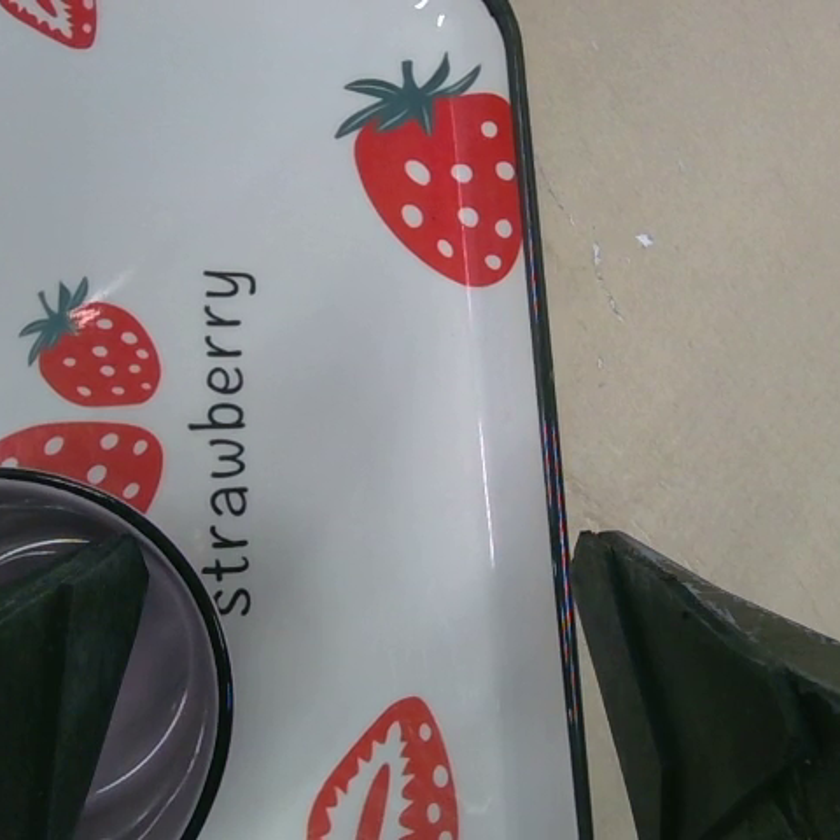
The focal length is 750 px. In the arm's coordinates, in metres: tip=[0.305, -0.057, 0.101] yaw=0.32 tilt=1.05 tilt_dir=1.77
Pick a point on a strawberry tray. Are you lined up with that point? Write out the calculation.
Strawberry tray: pixel (109, 244)
Where the gripper would land, going straight down: (317, 566)
Offset right in the image ≈ -0.068 m
Offset up in the image ≈ 0.098 m
Image right, in the arm's axes = (cos(yaw), sin(yaw)) = (cos(0.32), sin(0.32)) = (0.949, 0.315)
Image up, in the arm's axes = (-sin(yaw), cos(yaw)) = (-0.315, 0.949)
Move = offset right × image right + offset up × image up = -0.068 × (0.949, 0.315) + 0.098 × (-0.315, 0.949) = (-0.095, 0.072) m
New position = tip + move = (0.305, -0.057) + (-0.095, 0.072) = (0.210, 0.015) m
Distance to move = √((-0.095)² + 0.072²) = 0.119 m
Lined up (within 0.02 m)? 0.119 ≥ 0.02, so no
